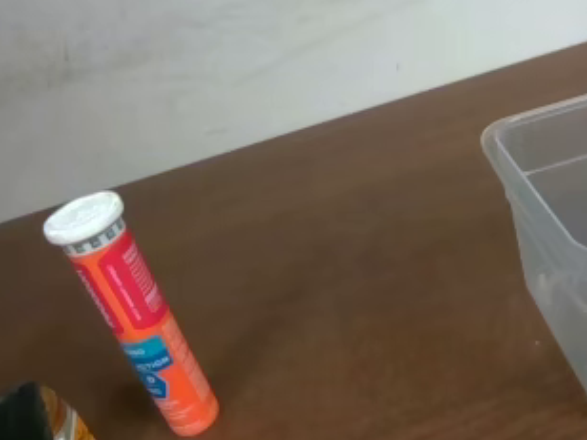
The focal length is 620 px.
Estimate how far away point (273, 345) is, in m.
0.369
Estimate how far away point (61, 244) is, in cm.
25.7
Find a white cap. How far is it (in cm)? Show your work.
Position in the image: (92, 212)
Edges: (45, 237), (120, 200)
Size in pixels = √((120 - 45)² + (237 - 200)²) = 84 px
True size ≈ 3.4 cm
Distance = focal length × true size / size in pixels = 620 × 3.4 / 84 = 25.1 cm
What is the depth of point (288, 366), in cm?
35.1
